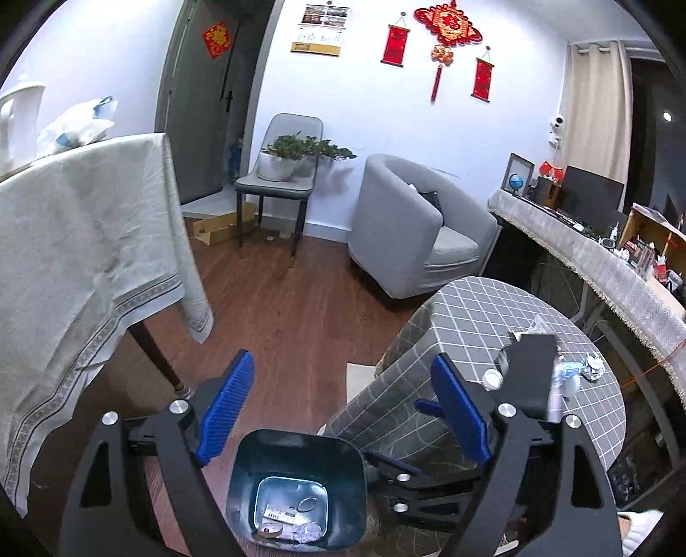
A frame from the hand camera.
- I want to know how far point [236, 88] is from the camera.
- 194.6cm
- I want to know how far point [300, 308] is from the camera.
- 116.1cm
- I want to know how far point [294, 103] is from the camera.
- 137.1cm
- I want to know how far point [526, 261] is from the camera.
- 157.2cm
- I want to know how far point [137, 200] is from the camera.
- 28.0cm
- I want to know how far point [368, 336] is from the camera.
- 108.2cm
